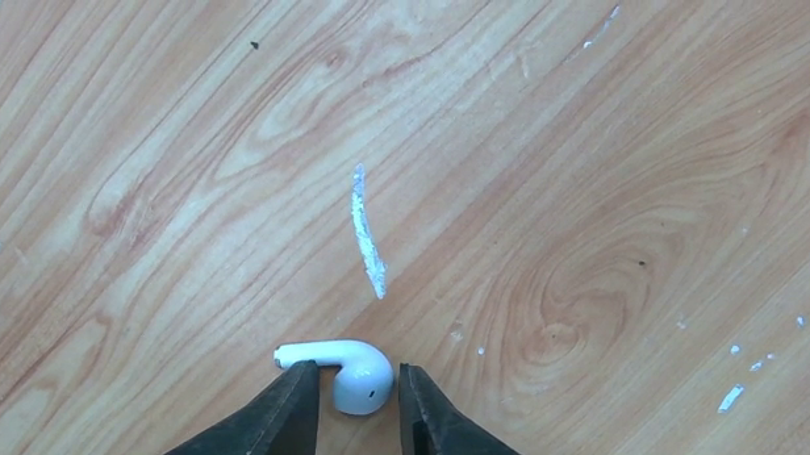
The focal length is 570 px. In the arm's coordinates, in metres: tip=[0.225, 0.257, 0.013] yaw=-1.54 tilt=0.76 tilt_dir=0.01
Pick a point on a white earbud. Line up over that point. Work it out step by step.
White earbud: pixel (362, 382)
Where the gripper would land: (359, 380)
Gap right in the picture ≈ 0.001 m
Gap up in the picture ≈ 0.000 m
Picture right, in the arm's axes = (cos(yaw), sin(yaw)) = (cos(-1.54), sin(-1.54)) = (0.031, -1.000)
Picture up, in the arm's axes = (-sin(yaw), cos(yaw)) = (1.000, 0.031)
Move = gap right × picture right + gap up × picture up = 0.001 × (0.031, -1.000) + 0.000 × (1.000, 0.031) = (0.000, -0.001) m
Target = tip + move = (0.225, 0.257) + (0.000, -0.001) = (0.225, 0.256) m
Distance to move = √(0.000² + (-0.001)²) = 0.001 m
Lined up to begin with (within 0.02 m)? 0.001 < 0.02, so yes
